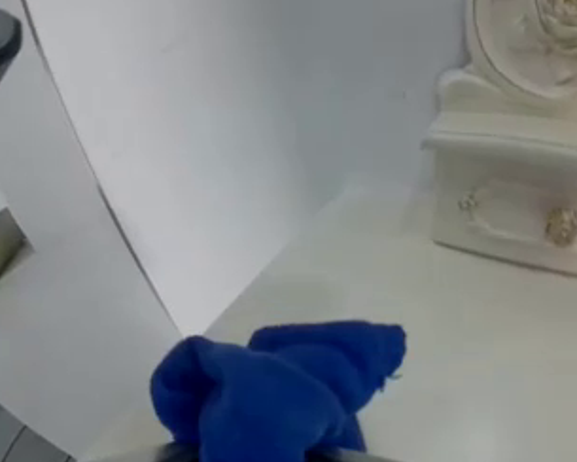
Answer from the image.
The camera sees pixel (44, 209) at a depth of 604 millimeters.
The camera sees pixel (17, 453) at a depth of 792 millimeters.
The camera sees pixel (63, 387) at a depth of 604 millimeters.
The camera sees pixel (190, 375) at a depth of 88 millimeters.
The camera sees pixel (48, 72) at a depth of 589 millimeters.
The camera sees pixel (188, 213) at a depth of 605 millimeters.
